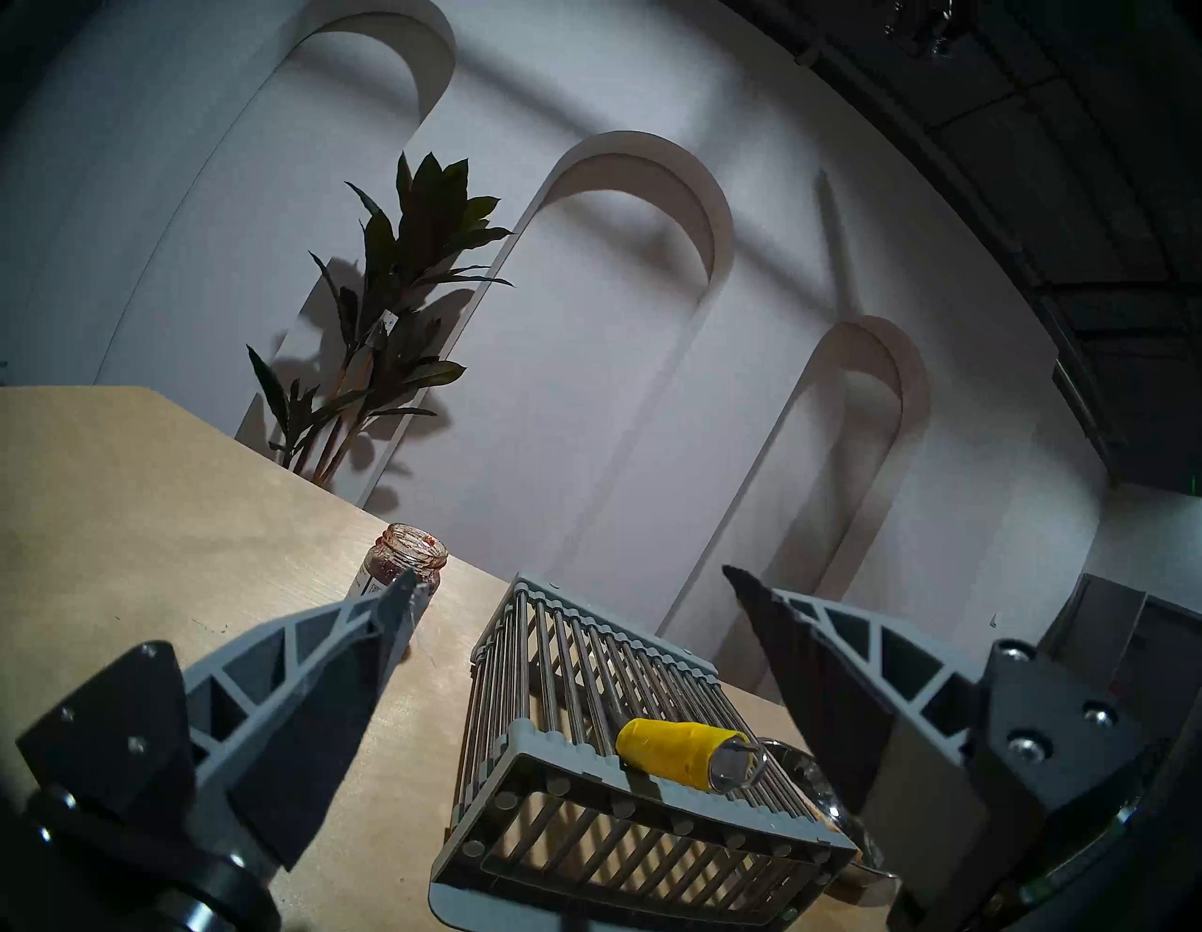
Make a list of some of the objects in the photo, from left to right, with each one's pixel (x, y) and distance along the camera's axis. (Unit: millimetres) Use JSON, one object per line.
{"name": "green potted plant", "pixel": [385, 361], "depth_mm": 1450}
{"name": "glass jar", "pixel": [401, 547], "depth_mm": 322}
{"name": "metal dish rack", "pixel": [714, 831], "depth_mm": 201}

